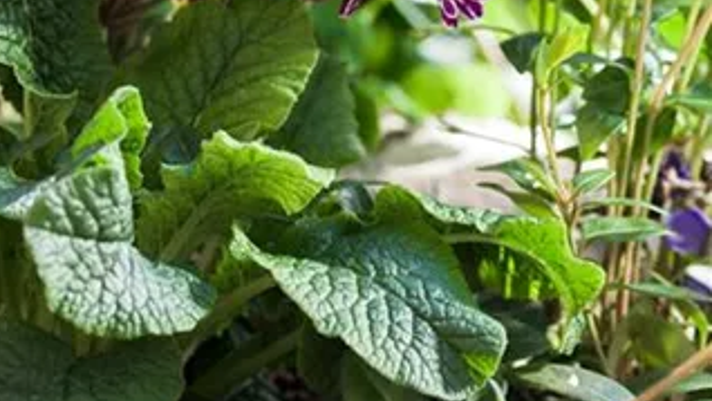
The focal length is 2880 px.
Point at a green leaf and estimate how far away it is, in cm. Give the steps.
Location: (390, 301)
Edges: (285, 234), (495, 368)
Size in the image = sqrt((495 - 285)**2 + (368 - 234)**2) = 249 px
True size ~ 5.5 cm
Distance = focal length * true size / size in the image = 2880 * 5.5 / 249 = 63.6 cm
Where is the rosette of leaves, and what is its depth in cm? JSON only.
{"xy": [81, 245], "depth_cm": 61.8}
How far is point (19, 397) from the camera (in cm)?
63.9
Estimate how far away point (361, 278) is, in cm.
64.8
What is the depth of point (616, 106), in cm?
70.4
